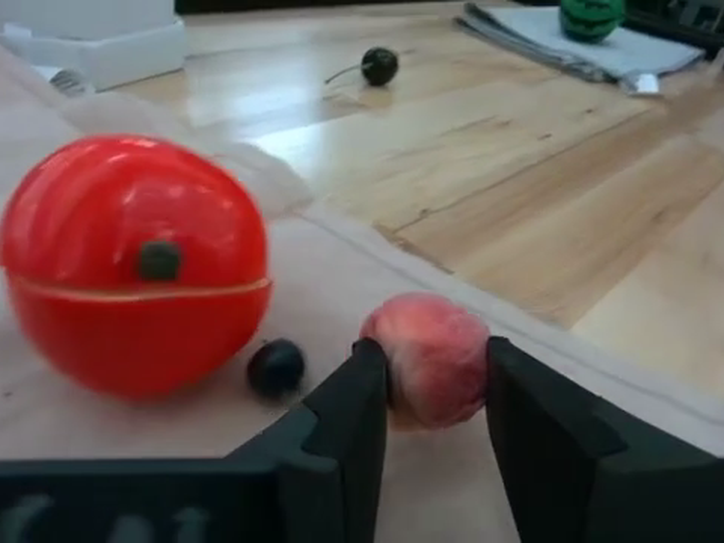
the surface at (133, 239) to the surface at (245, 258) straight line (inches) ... 0.9
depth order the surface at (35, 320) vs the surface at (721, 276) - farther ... surface at (721, 276)
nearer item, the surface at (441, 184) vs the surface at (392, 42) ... surface at (441, 184)
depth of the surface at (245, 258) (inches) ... 4.3
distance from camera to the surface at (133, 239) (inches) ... 3.8
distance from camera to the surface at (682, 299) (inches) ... 7.2
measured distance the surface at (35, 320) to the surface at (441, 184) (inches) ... 7.0
